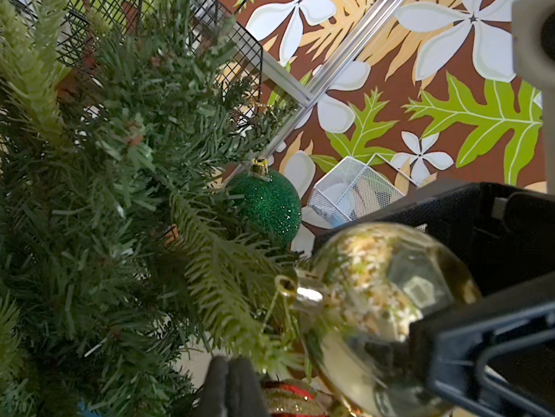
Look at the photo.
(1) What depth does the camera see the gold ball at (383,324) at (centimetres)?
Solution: 11.6
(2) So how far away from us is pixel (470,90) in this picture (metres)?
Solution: 0.745
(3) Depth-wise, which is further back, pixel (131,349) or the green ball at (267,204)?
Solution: green ball at (267,204)
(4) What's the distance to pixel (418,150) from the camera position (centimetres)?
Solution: 77.9
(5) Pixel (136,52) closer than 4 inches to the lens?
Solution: no
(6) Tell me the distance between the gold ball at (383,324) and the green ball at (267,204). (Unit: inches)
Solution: 5.5
